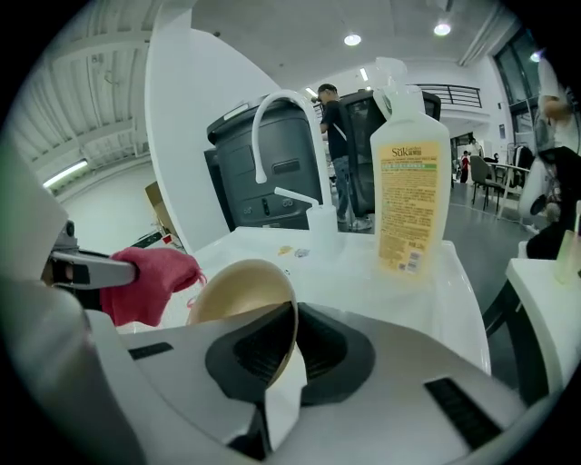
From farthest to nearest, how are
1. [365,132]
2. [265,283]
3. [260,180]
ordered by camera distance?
[365,132] > [260,180] > [265,283]

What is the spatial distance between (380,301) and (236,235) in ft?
1.771

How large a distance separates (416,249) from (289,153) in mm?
587

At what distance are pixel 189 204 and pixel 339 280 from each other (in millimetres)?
733

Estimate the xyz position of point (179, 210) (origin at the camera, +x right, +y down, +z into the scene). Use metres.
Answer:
(-0.552, -0.125, 0.546)

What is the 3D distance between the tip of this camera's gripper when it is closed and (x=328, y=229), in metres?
0.178

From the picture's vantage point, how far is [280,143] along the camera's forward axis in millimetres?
539

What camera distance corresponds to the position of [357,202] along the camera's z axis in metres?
0.713

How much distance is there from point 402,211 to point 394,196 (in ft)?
0.069

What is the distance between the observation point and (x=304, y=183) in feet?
1.973

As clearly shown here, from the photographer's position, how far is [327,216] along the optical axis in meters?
0.244

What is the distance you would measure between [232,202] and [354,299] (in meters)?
0.759

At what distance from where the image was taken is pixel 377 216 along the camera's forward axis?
0.607 ft

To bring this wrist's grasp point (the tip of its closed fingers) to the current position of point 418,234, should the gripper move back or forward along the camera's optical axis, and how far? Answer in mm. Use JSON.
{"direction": "forward", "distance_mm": 32}

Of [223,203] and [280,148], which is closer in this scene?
[280,148]

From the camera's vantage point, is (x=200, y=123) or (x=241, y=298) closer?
(x=241, y=298)

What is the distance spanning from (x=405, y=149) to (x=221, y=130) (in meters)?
0.761

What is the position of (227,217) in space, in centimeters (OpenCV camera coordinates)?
(-41.3, -11.6, 80.5)

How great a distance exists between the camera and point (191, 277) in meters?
0.156

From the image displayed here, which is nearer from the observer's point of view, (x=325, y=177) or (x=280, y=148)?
(x=325, y=177)

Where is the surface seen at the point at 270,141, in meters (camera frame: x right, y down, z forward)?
(-0.101, -0.423, 0.537)

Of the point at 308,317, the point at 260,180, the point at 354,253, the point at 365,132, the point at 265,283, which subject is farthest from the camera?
the point at 365,132

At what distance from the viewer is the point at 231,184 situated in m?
0.687

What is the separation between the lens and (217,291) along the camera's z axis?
0.441 ft

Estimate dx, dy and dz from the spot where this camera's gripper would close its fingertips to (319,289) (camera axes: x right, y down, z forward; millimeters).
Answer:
(59, 55, 159)

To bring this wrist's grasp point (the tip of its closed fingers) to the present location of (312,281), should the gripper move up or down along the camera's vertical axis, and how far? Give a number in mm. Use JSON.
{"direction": "down", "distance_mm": 44}

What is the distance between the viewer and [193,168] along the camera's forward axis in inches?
22.37
